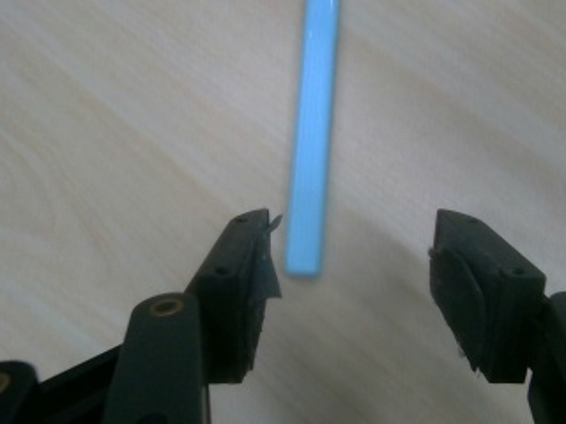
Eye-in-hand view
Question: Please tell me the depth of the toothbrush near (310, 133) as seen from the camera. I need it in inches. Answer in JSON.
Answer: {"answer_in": 5.2}

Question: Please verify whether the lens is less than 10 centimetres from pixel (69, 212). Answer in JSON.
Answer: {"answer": false}

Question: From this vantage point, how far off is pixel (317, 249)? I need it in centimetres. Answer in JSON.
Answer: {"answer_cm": 12.5}

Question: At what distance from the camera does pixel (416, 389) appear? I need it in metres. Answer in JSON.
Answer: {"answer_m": 0.120}

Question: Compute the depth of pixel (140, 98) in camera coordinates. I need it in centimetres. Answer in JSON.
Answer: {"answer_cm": 15.2}

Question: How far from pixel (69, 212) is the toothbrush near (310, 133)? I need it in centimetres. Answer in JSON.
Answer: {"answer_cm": 9.3}

